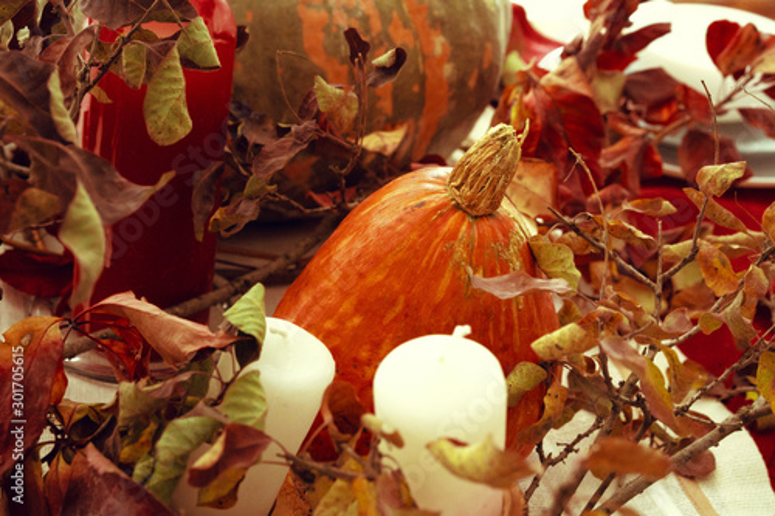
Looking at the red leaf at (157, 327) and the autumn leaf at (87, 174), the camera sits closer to the autumn leaf.
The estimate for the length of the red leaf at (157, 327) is 3 in.
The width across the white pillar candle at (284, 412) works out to 2 in.
